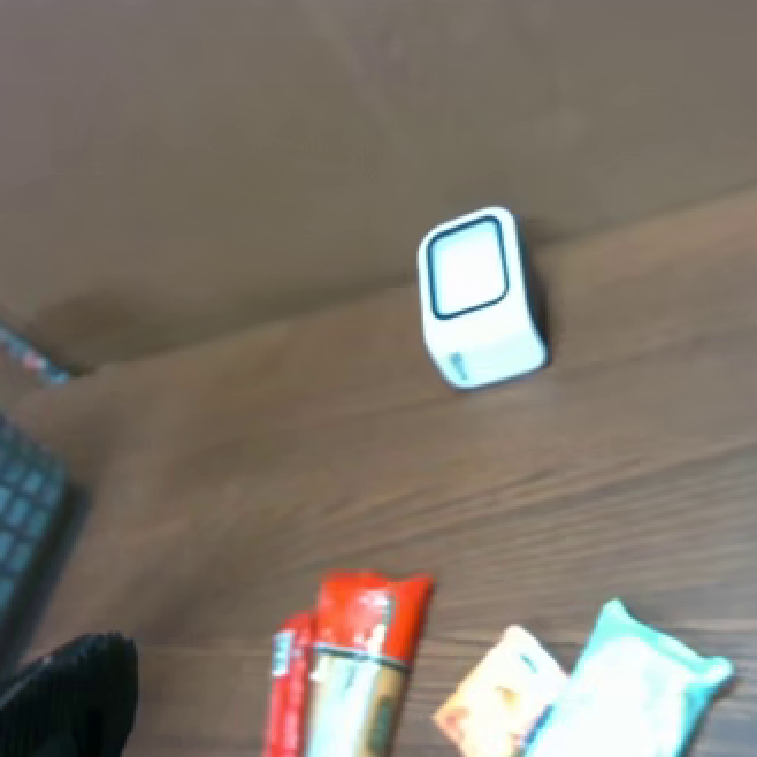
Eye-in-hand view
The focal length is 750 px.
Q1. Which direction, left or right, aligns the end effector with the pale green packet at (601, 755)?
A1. Going by the photo, right.

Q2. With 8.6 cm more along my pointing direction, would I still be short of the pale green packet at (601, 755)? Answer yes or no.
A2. Yes.

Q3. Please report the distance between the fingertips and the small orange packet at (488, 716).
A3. Around 14.4 in to the small orange packet at (488, 716).

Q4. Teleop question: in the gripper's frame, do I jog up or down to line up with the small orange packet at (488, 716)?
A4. In the tool frame, pointing straight at the small orange packet at (488, 716) requires the gripper to move down.

